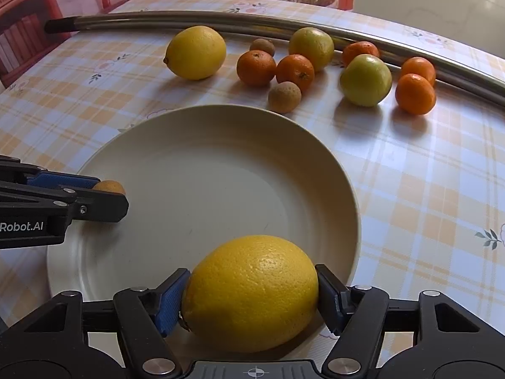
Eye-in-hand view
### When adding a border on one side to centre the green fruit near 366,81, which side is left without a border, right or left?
left

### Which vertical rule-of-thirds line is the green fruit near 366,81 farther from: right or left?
left

